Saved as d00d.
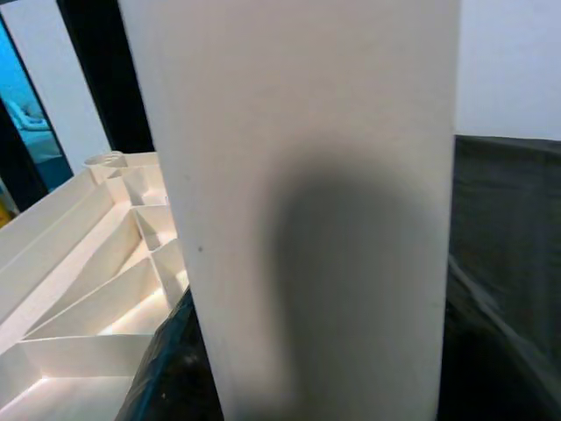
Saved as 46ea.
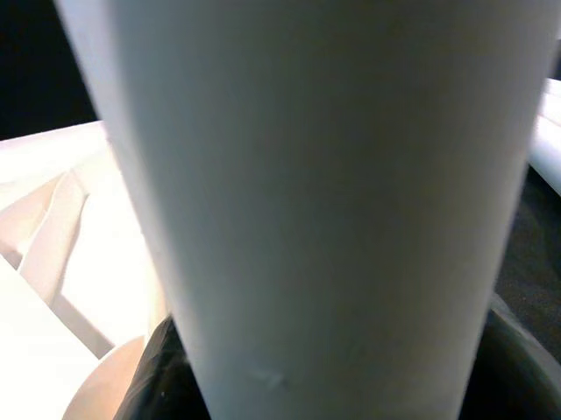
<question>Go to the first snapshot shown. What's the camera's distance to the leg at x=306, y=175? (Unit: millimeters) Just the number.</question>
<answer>51</answer>
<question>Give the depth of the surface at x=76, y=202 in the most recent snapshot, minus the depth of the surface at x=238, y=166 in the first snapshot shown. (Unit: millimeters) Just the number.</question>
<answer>267</answer>
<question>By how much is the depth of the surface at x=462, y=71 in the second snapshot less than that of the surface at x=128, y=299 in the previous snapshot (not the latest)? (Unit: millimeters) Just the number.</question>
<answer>217</answer>
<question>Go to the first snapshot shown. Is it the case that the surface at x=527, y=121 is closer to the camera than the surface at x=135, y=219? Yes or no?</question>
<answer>No</answer>
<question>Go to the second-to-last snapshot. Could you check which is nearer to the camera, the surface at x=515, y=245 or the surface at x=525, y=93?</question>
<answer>surface at x=515, y=245</answer>
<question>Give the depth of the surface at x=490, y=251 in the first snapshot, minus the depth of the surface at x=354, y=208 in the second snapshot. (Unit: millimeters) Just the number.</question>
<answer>274</answer>
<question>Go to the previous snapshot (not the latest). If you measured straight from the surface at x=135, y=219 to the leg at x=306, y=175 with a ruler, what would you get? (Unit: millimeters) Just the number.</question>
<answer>331</answer>
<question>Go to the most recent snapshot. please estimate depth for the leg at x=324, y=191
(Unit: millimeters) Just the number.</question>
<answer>42</answer>
